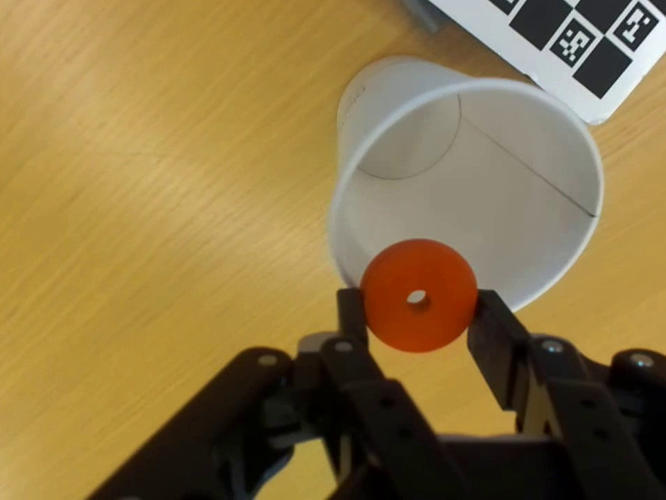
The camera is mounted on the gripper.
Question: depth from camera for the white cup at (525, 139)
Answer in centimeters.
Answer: 20.0

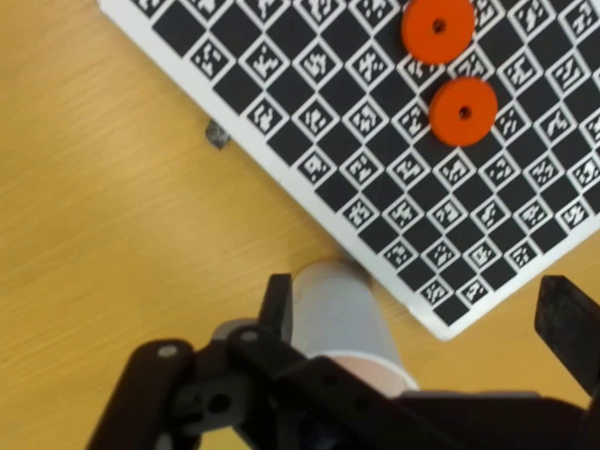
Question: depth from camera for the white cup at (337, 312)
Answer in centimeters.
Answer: 24.9

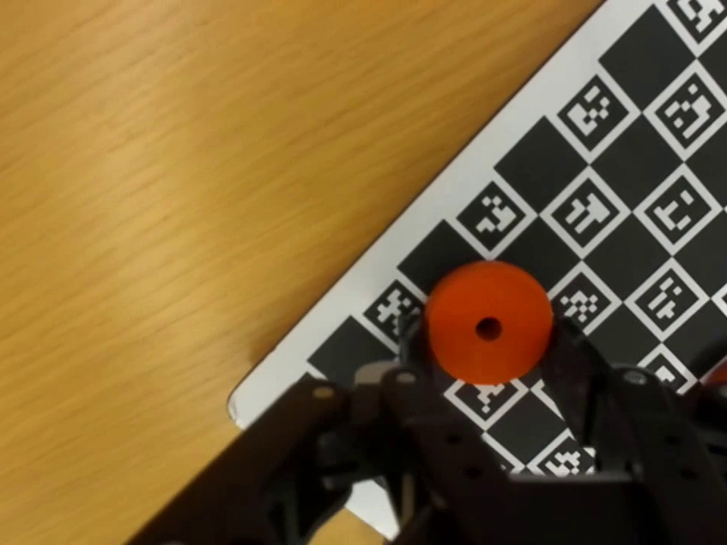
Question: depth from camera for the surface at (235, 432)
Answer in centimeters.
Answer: 20.0

